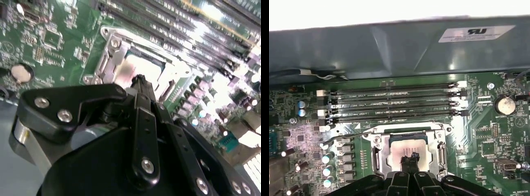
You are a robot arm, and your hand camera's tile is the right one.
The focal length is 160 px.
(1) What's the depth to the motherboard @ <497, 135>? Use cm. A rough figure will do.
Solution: approx. 19 centimeters
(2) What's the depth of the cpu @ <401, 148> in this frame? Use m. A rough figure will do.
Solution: approx. 0.18 meters
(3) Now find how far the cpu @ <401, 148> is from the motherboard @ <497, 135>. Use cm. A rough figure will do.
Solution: approx. 11 centimeters
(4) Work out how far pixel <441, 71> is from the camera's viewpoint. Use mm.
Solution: approx. 170 millimeters
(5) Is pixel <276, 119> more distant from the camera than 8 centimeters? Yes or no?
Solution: yes
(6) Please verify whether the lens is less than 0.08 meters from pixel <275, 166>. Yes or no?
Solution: no
